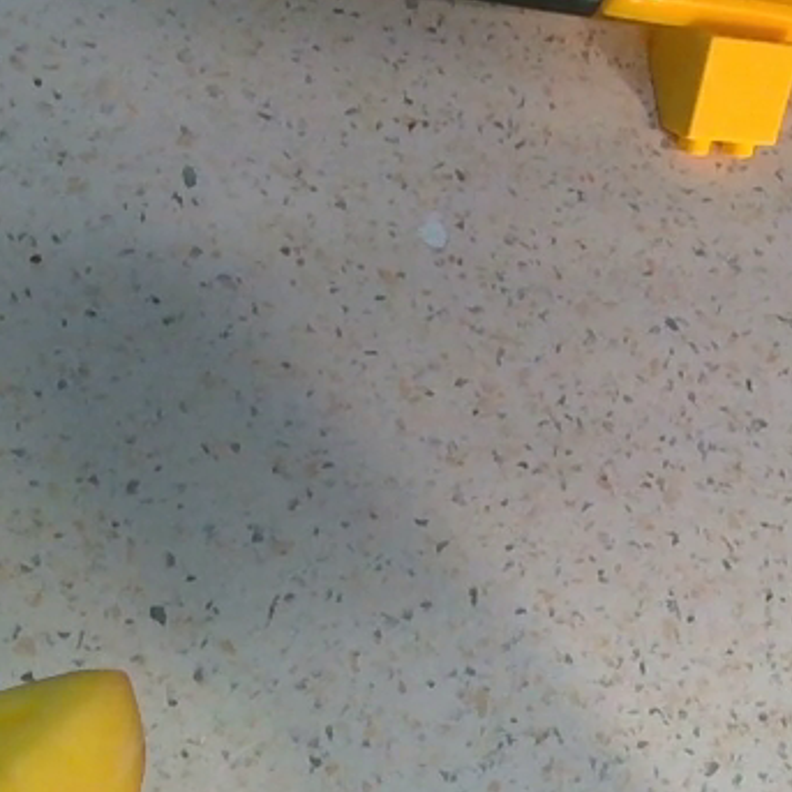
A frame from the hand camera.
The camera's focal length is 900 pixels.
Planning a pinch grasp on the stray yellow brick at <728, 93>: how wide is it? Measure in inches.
around 1.6 in
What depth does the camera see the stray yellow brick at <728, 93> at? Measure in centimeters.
around 25.8 cm
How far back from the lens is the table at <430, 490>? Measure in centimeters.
around 22.3 cm
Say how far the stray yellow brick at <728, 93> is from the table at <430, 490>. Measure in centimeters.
around 14.3 cm
